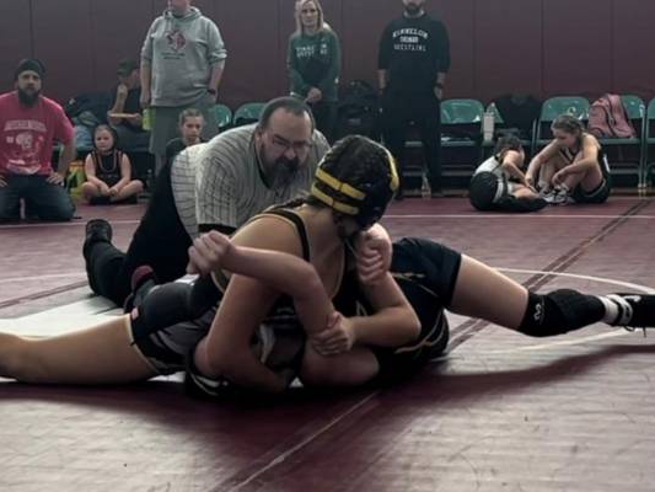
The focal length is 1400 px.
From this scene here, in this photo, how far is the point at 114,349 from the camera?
430 cm

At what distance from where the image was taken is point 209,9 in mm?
15384

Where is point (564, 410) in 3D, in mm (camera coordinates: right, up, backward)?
(669, -463, -3991)

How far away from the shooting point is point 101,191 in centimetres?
1259

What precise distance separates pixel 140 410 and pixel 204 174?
1.11 m

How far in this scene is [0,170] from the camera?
36.7 ft

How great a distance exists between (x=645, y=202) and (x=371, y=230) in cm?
837

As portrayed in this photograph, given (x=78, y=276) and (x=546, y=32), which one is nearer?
(x=78, y=276)

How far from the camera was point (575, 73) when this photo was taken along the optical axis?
14.5 m

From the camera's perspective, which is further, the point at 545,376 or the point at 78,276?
the point at 78,276

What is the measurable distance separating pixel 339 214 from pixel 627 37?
36.4 ft

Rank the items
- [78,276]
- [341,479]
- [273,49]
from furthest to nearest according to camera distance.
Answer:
[273,49]
[78,276]
[341,479]

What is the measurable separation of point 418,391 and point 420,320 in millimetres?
285

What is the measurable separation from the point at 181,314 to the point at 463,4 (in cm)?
1107

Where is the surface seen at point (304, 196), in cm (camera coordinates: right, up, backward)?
(-7, 15, -434)

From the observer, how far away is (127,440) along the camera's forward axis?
146 inches

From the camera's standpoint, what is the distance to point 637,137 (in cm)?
1377

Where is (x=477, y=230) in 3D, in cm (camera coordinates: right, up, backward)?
(101, 10, -951)

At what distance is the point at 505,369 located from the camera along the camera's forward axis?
458 cm

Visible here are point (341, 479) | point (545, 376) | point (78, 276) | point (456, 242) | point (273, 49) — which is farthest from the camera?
point (273, 49)

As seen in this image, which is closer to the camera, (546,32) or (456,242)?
(456,242)

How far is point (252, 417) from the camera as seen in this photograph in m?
3.98

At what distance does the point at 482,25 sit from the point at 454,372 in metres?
10.5
